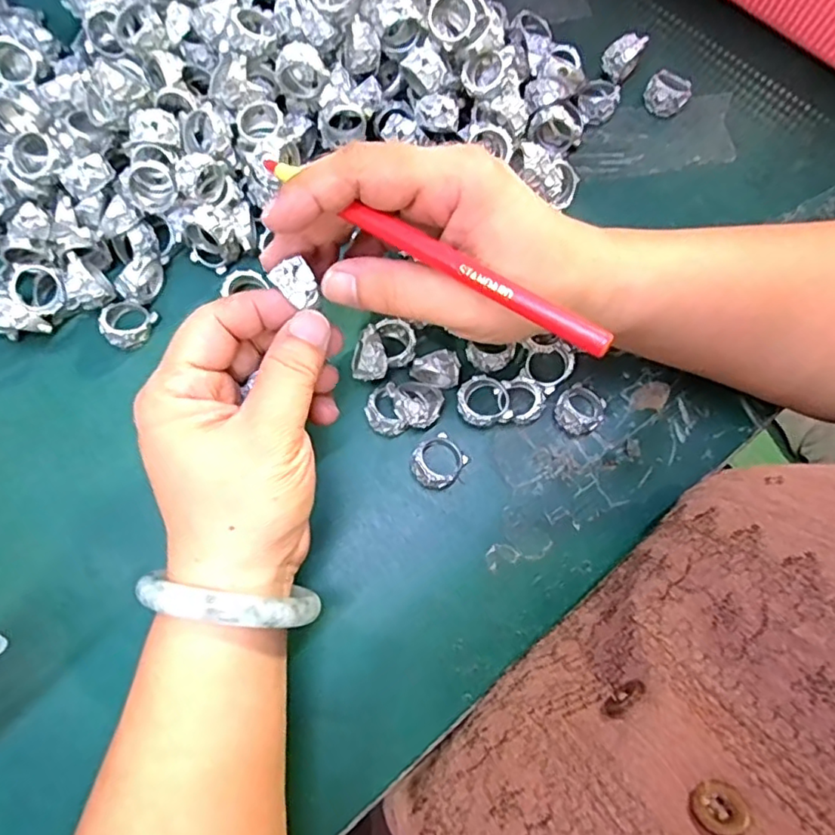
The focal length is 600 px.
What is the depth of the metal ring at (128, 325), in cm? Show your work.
Opposite edges: (98, 319), (158, 319)
Actual size parallel to the image plane ≈ 3.0 cm
Apparent size = 158 - 98 = 60 px
Depth = focal length * actual size / apparent size = 600 * 3.0 / 60 = 30.0 cm
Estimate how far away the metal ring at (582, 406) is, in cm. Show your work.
Opposite edges: (594, 392), (563, 431)
Actual size parallel to the image plane ≈ 2.5 cm
Apparent size = sqrt((594 - 563)^2 + (431 - 392)^2) = 50 px
Depth = focal length * actual size / apparent size = 600 * 2.5 / 50 = 30.0 cm
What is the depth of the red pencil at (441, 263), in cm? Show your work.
Opposite edges: (265, 161), (609, 349)
Actual size parallel to the image plane ≈ 13.8 cm
Apparent size = sqrt((609 - 265)^2 + (349 - 161)^2) = 392 px
Depth = focal length * actual size / apparent size = 600 * 13.8 / 392 = 21.1 cm
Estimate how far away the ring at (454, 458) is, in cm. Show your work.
Opposite edges: (417, 482), (456, 444)
Actual size parallel to the image plane ≈ 2.6 cm
Apparent size = sqrt((456 - 417)^2 + (482 - 444)^2) = 54 px
Depth = focal length * actual size / apparent size = 600 * 2.6 / 54 = 28.9 cm
